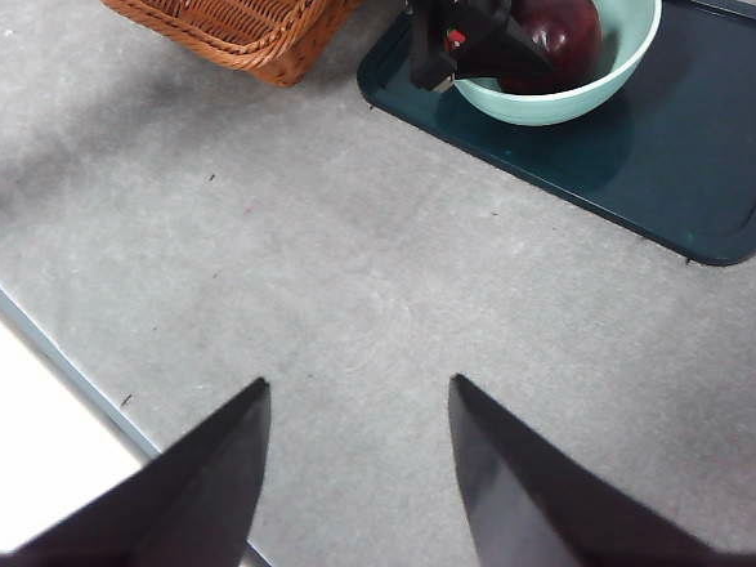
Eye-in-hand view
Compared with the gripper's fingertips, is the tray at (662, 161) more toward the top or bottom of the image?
The tray at (662, 161) is closer to the top edge than the gripper's fingertips.
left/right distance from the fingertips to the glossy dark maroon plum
It's 10.8 cm right.
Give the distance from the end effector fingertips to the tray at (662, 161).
Roughly 27.8 cm.
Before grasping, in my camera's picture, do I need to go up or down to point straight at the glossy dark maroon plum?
In the picture, up.
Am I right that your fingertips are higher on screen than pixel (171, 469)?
Yes.
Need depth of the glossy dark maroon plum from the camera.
Looks like 31.3 cm.
